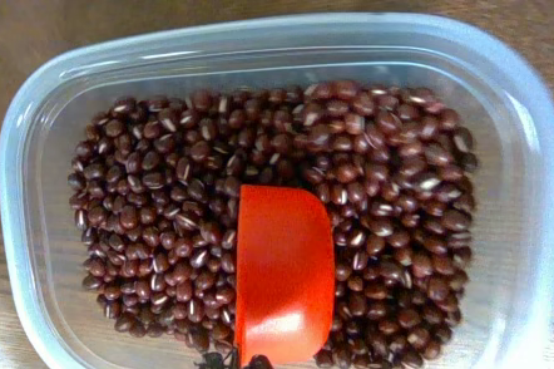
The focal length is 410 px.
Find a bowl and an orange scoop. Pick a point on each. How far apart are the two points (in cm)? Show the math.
Bowl: at (401, 49), depth ≈ 10.0 cm
Orange scoop: at (285, 251), depth ≈ 11.1 cm
Gap in the image plane ≈ 5.8 cm
Depth gap = 11.1 - 10.0 = 1.1 cm
Straight-line distance = sqrt(gap in the image plane^2 + depth gap^2) = sqrt(5.8^2 + 1.1^2) = 5.9 cm
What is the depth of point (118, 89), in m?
0.132
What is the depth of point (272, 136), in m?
0.135
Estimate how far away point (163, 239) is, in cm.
14.6
